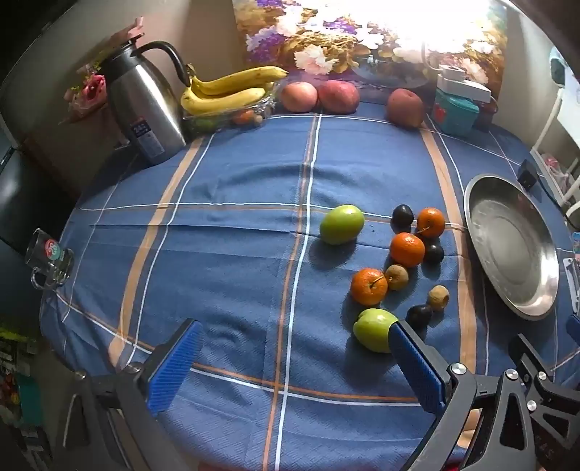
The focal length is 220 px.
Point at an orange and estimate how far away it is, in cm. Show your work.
Location: (369, 282)
Opposite edges: (365, 306), (372, 268)
Size in pixels = √((372 - 365)² + (306 - 268)²) = 39 px
True size ≈ 3.7 cm
Depth = focal length · true size / size in pixels = 220 · 3.7 / 39 = 20.9 cm
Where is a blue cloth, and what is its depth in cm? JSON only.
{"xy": [236, 259], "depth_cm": 25.5}
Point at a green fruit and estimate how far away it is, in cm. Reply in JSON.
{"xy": [373, 324], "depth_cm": 18.1}
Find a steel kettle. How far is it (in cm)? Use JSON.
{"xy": [148, 113], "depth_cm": 27.5}
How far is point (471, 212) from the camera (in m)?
0.240
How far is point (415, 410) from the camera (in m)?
0.158
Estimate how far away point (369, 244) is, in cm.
24.6
